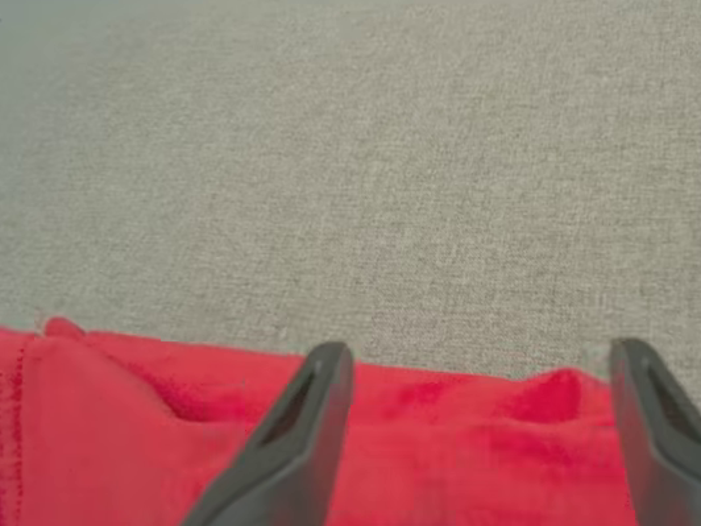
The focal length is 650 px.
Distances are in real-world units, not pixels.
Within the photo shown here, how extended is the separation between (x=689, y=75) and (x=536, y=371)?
0.439ft

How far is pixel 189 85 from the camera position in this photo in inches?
14.43

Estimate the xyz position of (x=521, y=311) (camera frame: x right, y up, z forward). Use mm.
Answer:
(55, -16, 203)

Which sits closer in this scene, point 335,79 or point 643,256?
point 643,256

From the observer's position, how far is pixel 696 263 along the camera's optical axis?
187mm

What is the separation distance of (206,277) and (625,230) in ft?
0.528

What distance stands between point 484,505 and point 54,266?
0.246m

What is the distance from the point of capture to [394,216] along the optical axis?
0.811 ft

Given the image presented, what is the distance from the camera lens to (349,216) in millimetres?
257

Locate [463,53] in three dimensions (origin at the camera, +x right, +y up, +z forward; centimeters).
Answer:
(5.1, 9.4, 29.4)

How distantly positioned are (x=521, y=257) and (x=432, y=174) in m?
0.056

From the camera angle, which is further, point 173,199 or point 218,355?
point 173,199

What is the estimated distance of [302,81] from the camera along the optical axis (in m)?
0.328

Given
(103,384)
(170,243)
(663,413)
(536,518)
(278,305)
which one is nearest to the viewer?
(663,413)

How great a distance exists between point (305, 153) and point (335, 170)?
0.021 meters

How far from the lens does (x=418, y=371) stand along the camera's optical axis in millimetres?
192

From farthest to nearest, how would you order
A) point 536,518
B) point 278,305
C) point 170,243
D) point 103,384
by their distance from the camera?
point 170,243 → point 278,305 → point 103,384 → point 536,518

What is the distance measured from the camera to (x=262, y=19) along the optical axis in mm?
389

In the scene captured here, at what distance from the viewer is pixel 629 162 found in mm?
219

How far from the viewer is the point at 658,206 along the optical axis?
204mm

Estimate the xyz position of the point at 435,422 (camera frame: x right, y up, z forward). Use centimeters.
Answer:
(2.1, -4.0, 15.8)

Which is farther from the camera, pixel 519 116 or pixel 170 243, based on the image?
pixel 170 243
